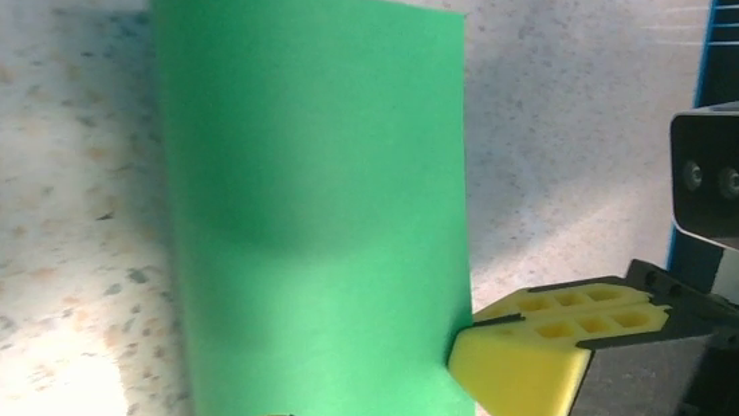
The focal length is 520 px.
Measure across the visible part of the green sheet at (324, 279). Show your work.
Actual span ≈ 7.8 cm
Opposite edges: (178, 284), (466, 276)
Apparent span = √((466 - 178)² + (284 - 276)²) = 288 px
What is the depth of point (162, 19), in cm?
10.7
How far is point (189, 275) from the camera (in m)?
0.121
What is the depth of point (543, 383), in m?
0.140
